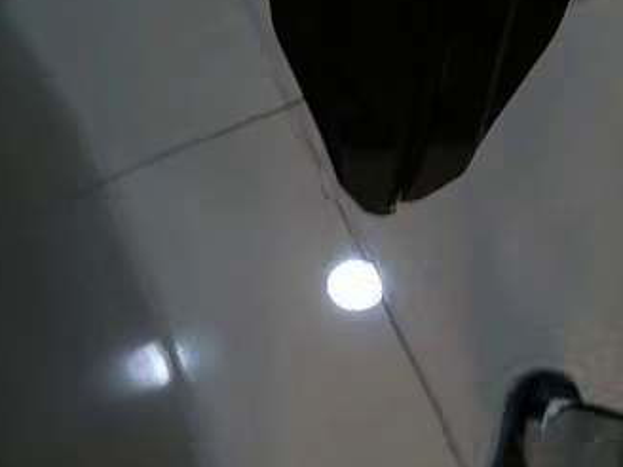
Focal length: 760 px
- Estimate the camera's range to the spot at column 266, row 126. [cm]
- approximately 68.8 centimetres
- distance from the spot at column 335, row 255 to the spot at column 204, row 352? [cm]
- approximately 14.0 centimetres
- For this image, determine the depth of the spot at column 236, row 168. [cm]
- approximately 68.1 centimetres
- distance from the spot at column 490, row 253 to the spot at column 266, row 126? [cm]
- approximately 22.9 centimetres
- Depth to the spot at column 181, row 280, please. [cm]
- approximately 65.4 centimetres
